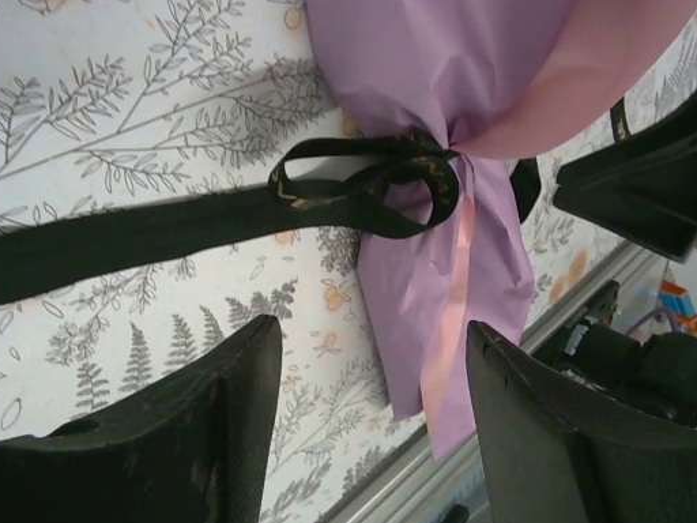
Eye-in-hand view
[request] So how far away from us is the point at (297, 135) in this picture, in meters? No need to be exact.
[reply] Roughly 0.24 m.
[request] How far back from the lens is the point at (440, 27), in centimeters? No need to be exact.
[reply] Roughly 20 cm.
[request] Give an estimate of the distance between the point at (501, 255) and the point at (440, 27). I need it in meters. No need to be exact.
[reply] Roughly 0.14 m.
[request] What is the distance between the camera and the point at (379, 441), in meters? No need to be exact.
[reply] Roughly 0.38 m.
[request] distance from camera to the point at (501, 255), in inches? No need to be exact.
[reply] Roughly 12 in.
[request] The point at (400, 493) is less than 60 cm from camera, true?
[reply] Yes.
